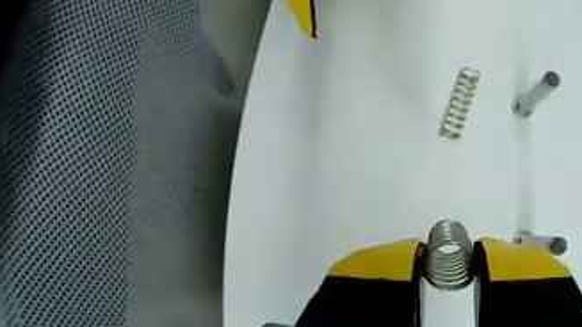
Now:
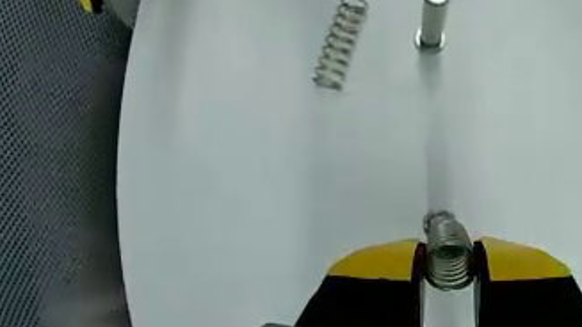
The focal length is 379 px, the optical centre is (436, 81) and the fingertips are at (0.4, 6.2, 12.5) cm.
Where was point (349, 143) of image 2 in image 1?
[463, 181]
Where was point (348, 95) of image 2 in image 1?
[463, 144]
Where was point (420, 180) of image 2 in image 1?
[514, 215]
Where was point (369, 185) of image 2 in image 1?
[476, 214]
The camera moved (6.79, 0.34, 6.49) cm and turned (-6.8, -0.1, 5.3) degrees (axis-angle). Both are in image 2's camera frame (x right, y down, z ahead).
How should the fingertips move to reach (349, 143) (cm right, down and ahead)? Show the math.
Same point in image 1: (463, 181)
Lens distortion: small
Corrected for the turn = (463, 181) rotated by (6.8, 0.1, -5.3) degrees = (470, 131)
Parallax in x = 470 − 349 = 121 px
Pixels from centre = 470 − 436 = 34 px
Depth = (focal length × move right − pixels from centre × move ahead) ÷ parallax = (379 × 6.79 − 34 × 6.49) ÷ 121 = (2573.41 − 220.66) ÷ 121 = 2352.75 ÷ 121 = 19.4 cm
Right of the camera = (x − centre x) × depth ÷ focal length = (349 − 436) × 19.4 ÷ 379 = -4.5 cm
Down from the camera = (y − centre y) × depth ÷ focal length = (143 − 81) × 19.4 ÷ 379 = 3.2 cm
Offset = (right, down, depth) − fingertips = (-4.5, 3.2, 19.4) − (0.4, 6.2, 12.5) = (-4.9, -3.0, 6.9) cm
Between the fingers? no
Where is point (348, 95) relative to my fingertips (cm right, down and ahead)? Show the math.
Same point in image 1: (463, 144)
Lens distortion: small
Corrected for the turn = (463, 144) rotated by (6.8, 0.1, -5.3) degrees = (467, 96)
Parallax in x = 467 − 348 = 119 px
Pixels from centre = 467 − 436 = 31 px
Depth = (focal length × move right − pixels from centre × move ahead) ÷ parallax = (379 × 6.79 − 31 × 6.49) ÷ 119 = (2573.41 − 201.19) ÷ 119 = 2372.22 ÷ 119 = 19.9 cm
Right of the camera = (x − centre x) × depth ÷ focal length = (348 − 436) × 19.9 ÷ 379 = -4.6 cm
Down from the camera = (y − centre y) × depth ÷ focal length = (95 − 81) × 19.9 ÷ 379 = 0.7 cm
Offset = (right, down, depth) − fingertips = (-4.6, 0.7, 19.9) − (0.4, 6.2, 12.5) = (-5.0, -5.5, 7.4) cm
Between the fingers? no
